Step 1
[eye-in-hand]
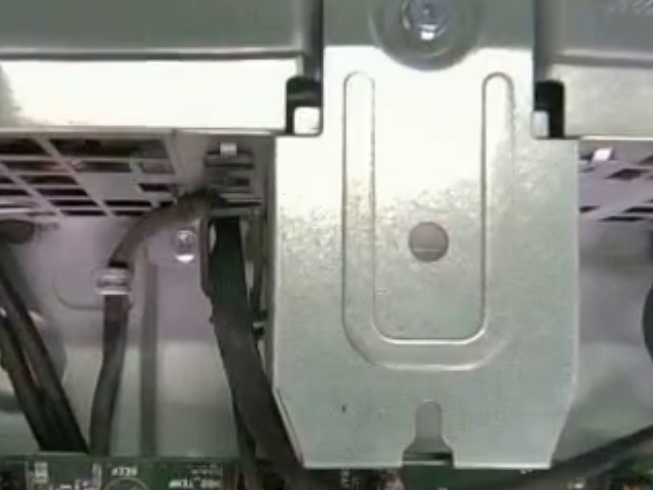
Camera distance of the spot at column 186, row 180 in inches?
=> 6.6
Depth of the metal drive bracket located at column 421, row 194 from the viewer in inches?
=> 5.2
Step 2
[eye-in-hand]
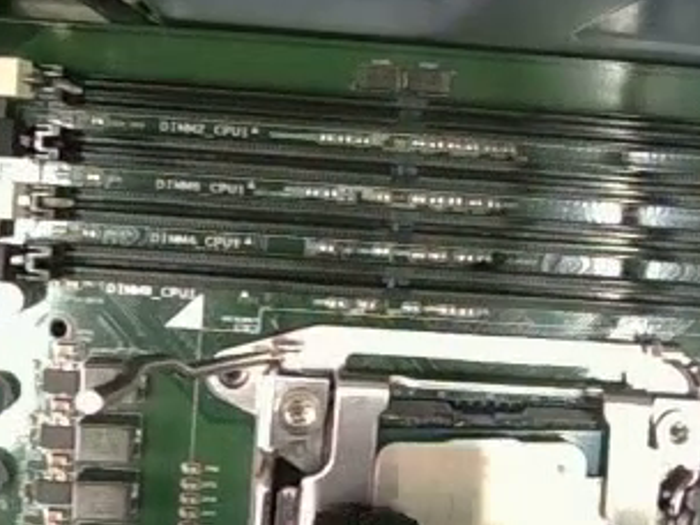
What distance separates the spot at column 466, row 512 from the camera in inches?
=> 6.6
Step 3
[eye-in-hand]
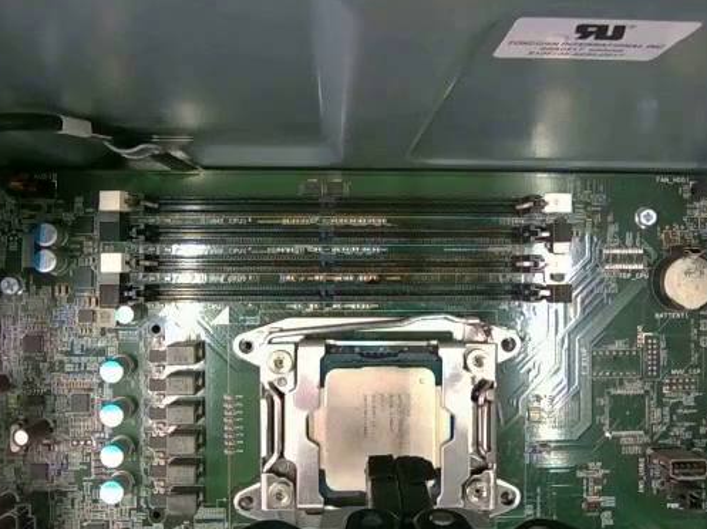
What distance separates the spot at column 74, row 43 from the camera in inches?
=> 4.1
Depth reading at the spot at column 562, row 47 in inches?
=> 3.9
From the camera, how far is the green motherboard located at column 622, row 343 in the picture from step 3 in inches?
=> 8.1
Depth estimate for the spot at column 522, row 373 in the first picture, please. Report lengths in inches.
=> 5.1
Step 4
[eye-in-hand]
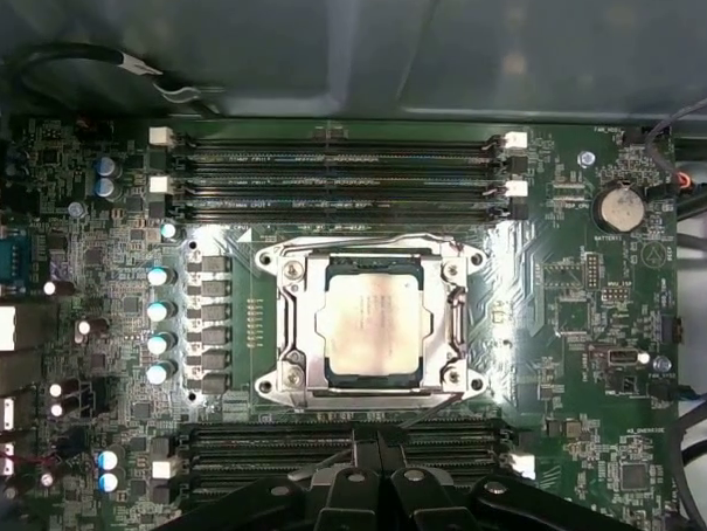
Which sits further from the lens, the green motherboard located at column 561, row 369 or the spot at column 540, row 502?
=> green motherboard located at column 561, row 369
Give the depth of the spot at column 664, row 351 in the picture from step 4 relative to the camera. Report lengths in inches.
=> 8.4
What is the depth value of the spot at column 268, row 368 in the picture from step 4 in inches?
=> 8.0
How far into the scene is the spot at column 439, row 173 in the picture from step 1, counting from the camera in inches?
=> 5.3
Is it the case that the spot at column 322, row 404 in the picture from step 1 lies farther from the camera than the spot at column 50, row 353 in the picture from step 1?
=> No.
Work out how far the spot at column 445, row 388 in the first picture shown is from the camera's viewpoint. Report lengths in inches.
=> 5.1
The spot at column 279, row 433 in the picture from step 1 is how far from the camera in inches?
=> 5.4
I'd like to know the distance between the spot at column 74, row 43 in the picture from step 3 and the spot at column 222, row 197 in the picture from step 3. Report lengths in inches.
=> 3.9
